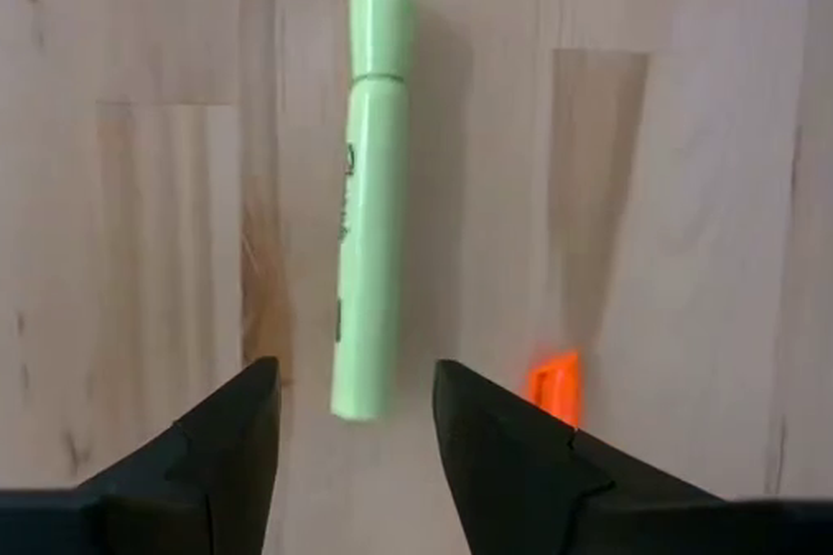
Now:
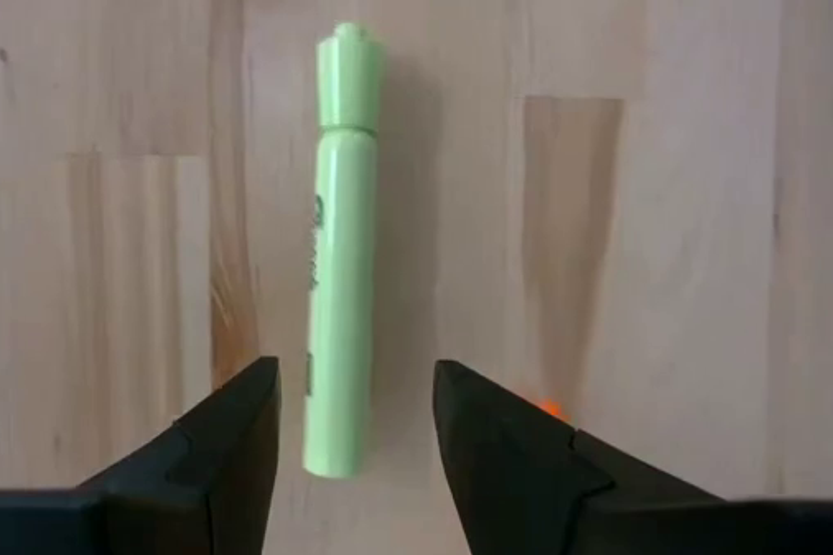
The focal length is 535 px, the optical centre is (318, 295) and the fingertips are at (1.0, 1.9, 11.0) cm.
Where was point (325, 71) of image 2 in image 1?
[358, 19]
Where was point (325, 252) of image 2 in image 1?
[355, 202]
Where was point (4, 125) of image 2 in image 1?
[34, 70]
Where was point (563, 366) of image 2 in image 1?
[584, 320]
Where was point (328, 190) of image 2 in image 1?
[360, 139]
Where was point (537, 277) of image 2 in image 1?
[560, 234]
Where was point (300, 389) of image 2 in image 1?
[331, 333]
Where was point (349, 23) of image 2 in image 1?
out of view
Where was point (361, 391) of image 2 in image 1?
[388, 337]
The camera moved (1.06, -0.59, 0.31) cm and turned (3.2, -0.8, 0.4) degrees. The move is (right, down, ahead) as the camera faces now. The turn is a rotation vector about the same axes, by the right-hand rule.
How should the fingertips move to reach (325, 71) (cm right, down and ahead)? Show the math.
Same point in image 1: (358, 19)
Lens distortion: small
With the camera's turn undone = (358, 19) rotated by (-3.2, 0.8, -0.4) degrees = (363, 55)
Disparity in x = 363 - 325 = 38 px
Pixels from centre = 363 - 318 = 45 px
Depth = (focal length * move right - pixels from centre * move ahead) / disparity = (535 * 1.06 - 45 * 0.31) / 38 = (567.1 - 13.95) / 38 = 553.15 / 38 = 14.6 cm
Right of the camera = (x - centre x) * depth / focal length = (325 - 318) * 14.6 / 535 = 0.2 cm
Down from the camera = (y - centre y) * depth / focal length = (71 - 295) * 14.6 / 535 = -6.1 cm
From the fingertips = (right, down, depth) - fingertips = (0.2, -6.1, 14.6) - (1.0, 1.9, 11.0) = (-0.8, -8.0, 3.6) cm
Between the fingers? no
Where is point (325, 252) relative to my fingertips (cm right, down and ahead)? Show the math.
Same point in image 1: (355, 202)
Lens distortion: small
With the camera's turn undone = (355, 202) rotated by (-3.2, 0.8, -0.4) degrees = (362, 232)
Disparity in x = 362 - 325 = 37 px
Pixels from centre = 362 - 318 = 44 px
Depth = (focal length * move right - pixels from centre * move ahead) / disparity = (535 * 1.06 - 44 * 0.31) / 37 = (567.1 - 13.64) / 37 = 553.46 / 37 = 15.0 cm
Right of the camera = (x - centre x) * depth / focal length = (325 - 318) * 15.0 / 535 = 0.2 cm
Down from the camera = (y - centre y) * depth / focal length = (252 - 295) * 15.0 / 535 = -1.2 cm
From the fingertips = (right, down, depth) - fingertips = (0.2, -1.2, 15.0) - (1.0, 1.9, 11.0) = (-0.8, -3.1, 4.0) cm
Between the fingers? no
